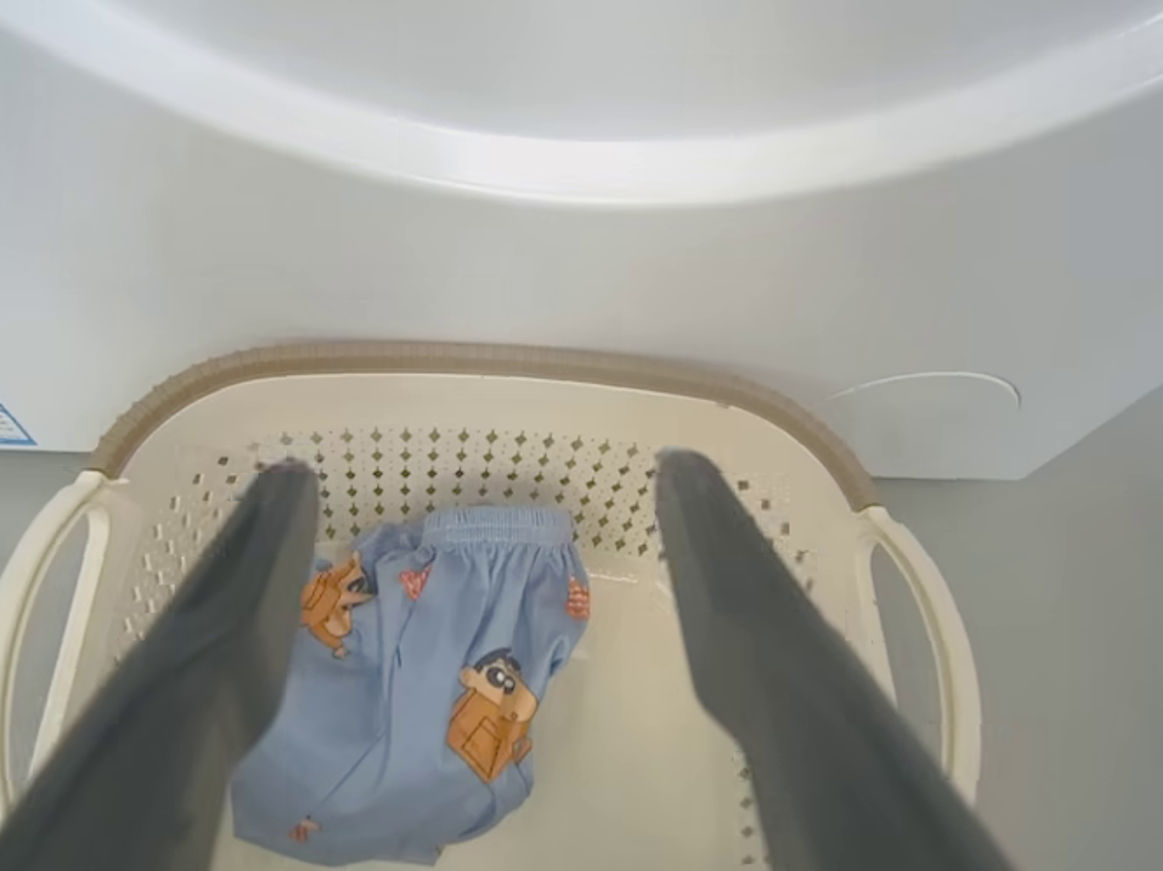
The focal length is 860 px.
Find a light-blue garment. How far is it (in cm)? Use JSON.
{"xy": [358, 789], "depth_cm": 28.3}
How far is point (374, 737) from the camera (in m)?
0.284
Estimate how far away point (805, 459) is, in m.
0.314
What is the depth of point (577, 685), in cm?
37.5
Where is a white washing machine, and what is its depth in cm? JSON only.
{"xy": [870, 61], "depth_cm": 22.8}
